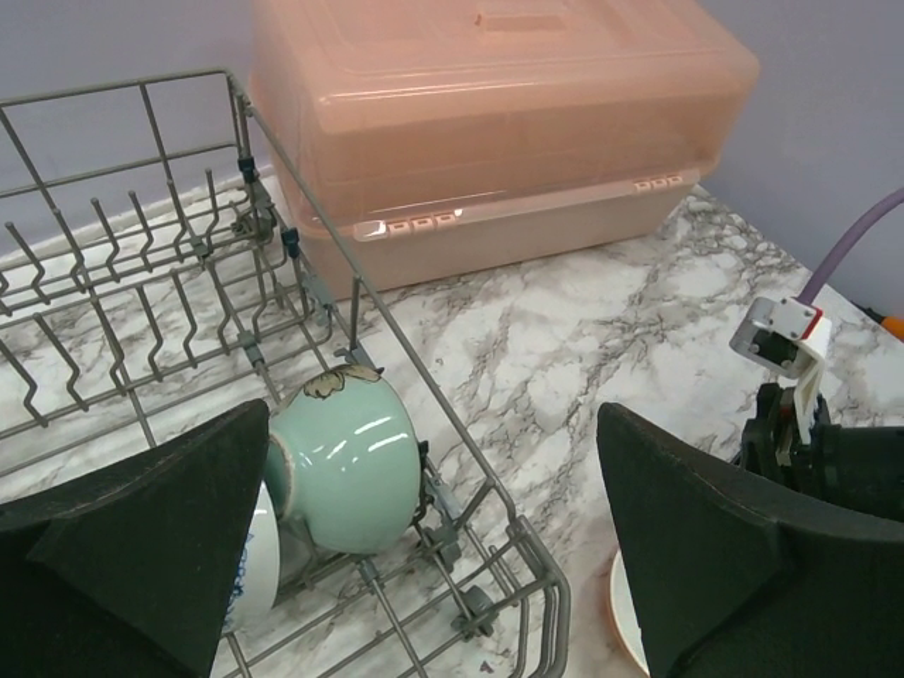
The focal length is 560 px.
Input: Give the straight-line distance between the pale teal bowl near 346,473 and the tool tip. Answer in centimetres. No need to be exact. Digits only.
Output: 17
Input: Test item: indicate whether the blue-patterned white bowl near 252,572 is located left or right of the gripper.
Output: left
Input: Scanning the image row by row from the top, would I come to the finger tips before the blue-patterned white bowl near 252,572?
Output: yes
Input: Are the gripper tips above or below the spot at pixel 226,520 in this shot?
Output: above
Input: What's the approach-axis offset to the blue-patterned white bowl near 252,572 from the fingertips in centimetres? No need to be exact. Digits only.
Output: 1
